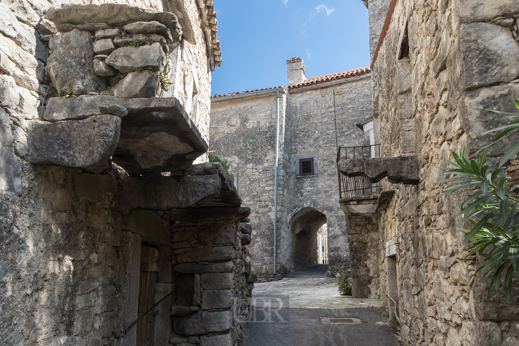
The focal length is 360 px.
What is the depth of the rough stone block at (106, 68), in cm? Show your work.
Opposite edges: (93, 66), (117, 72)
Real span ≈ 16.9 cm
Span in the image = √((117 - 93)² + (72 - 66)²) = 25 px
Distance from the camera = focal length · real span / span in the image = 360 · 16.9 / 25 = 243.4 cm
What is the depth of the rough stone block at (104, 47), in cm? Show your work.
Opposite edges: (92, 46), (115, 46)
Real span ≈ 15.4 cm
Span in the image = 115 - 92 = 23 px
Distance from the camera = focal length · real span / span in the image = 360 · 15.4 / 23 = 241.0 cm
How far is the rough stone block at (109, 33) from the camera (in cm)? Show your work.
Opposite edges: (94, 34), (119, 32)
Real span ≈ 17.2 cm
Span in the image = √((119 - 94)² + (34 - 32)²) = 25 px
Distance from the camera = focal length · real span / span in the image = 360 · 17.2 / 25 = 247.7 cm
